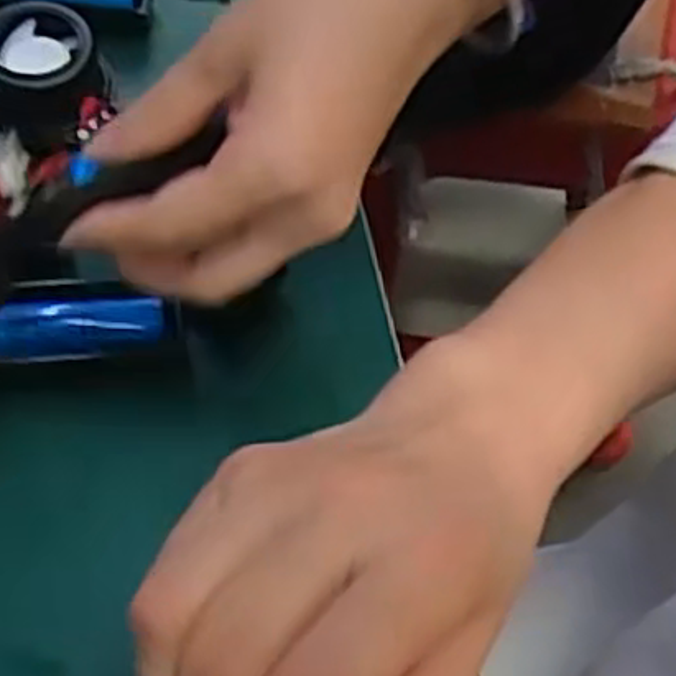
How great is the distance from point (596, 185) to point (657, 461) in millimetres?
482

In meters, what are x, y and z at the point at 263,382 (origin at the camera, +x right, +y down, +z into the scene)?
(-0.029, 0.017, 0.434)

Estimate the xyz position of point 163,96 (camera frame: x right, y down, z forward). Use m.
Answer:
(-0.055, -0.076, 0.356)

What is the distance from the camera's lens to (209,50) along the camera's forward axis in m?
0.346

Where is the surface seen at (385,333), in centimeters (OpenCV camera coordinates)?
(1.8, -0.2, 43.6)

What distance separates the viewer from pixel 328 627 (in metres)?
0.234

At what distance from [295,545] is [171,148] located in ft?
0.523

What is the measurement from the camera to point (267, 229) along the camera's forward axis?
344 mm

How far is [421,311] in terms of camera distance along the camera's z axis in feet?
4.522

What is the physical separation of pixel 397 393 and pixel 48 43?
0.247 m

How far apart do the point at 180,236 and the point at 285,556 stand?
0.129 meters

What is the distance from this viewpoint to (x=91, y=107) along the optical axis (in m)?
0.458

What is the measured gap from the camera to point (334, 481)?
0.265m

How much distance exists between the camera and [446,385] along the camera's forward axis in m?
0.325

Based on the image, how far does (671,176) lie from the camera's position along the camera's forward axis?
402mm

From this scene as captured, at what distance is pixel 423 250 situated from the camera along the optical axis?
1.393m

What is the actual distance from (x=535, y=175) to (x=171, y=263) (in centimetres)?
63.6

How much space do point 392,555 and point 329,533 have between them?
0.048 ft
